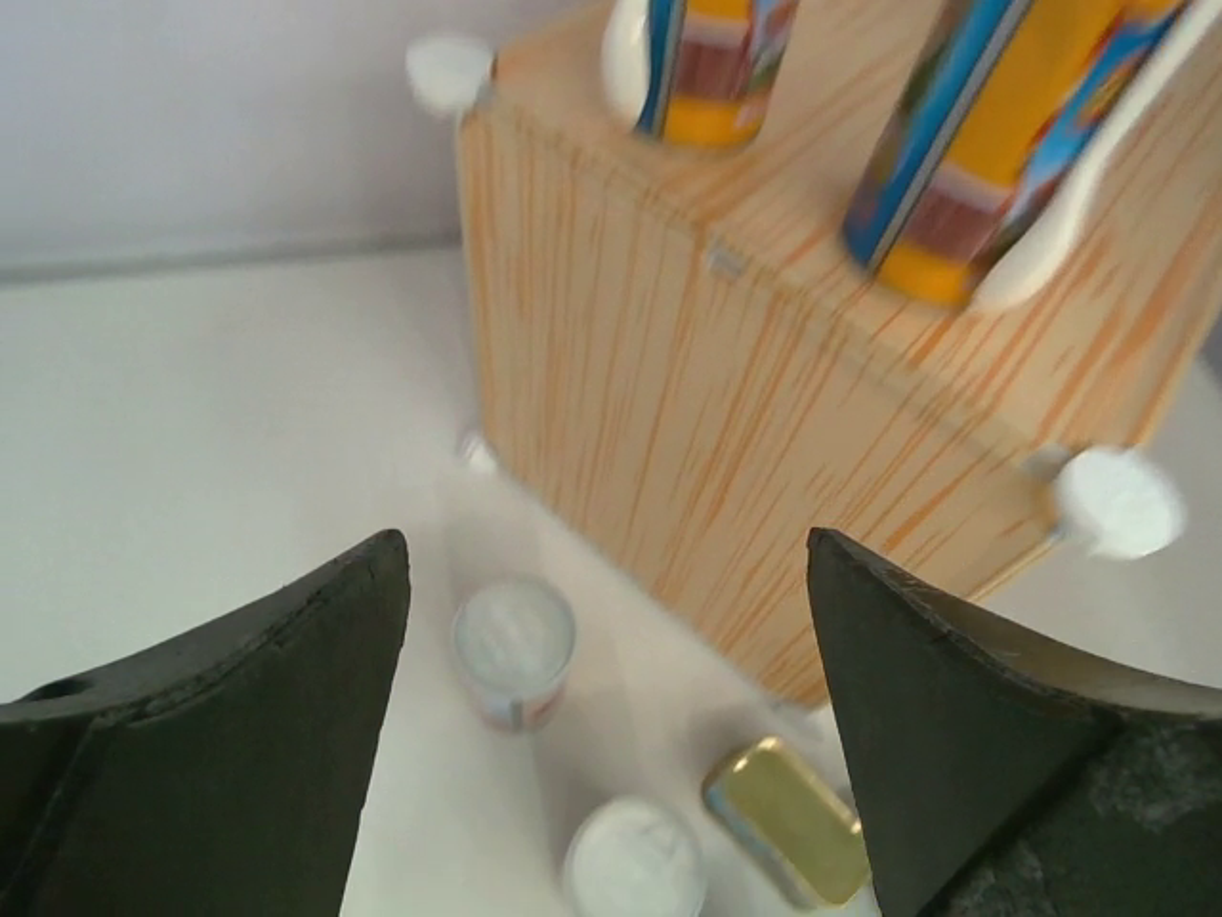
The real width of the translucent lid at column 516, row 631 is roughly 6 centimetres.
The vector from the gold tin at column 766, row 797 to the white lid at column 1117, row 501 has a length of 28 centimetres.
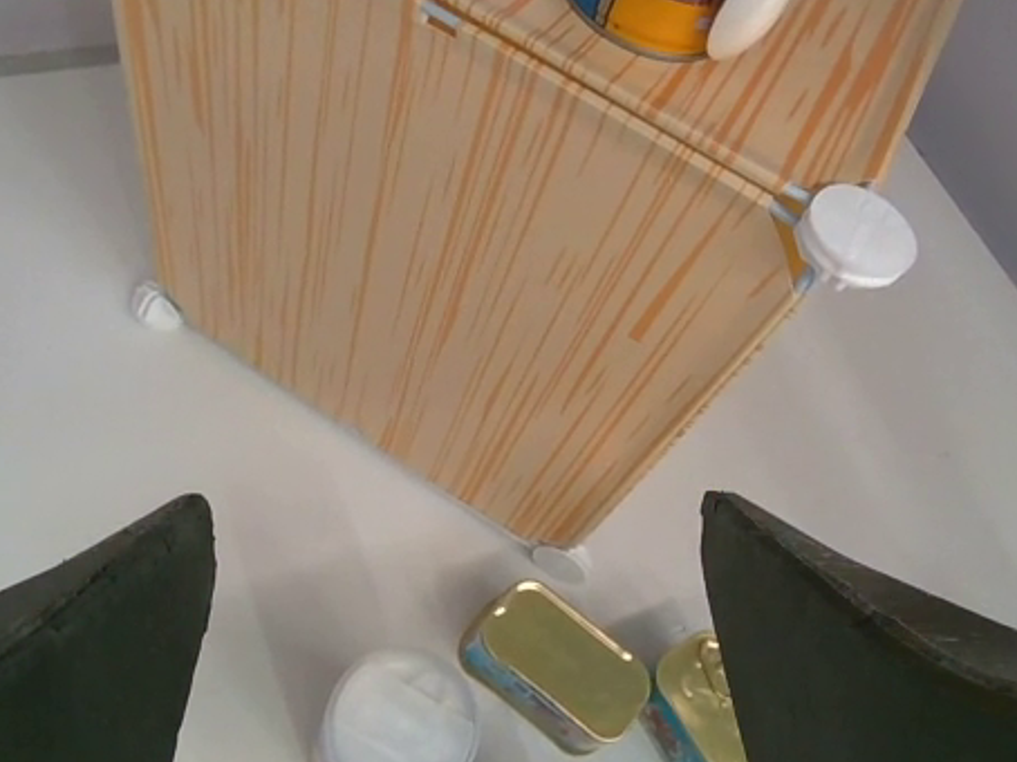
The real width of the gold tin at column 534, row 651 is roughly 6 centimetres.
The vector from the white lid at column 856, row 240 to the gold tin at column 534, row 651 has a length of 28 centimetres.
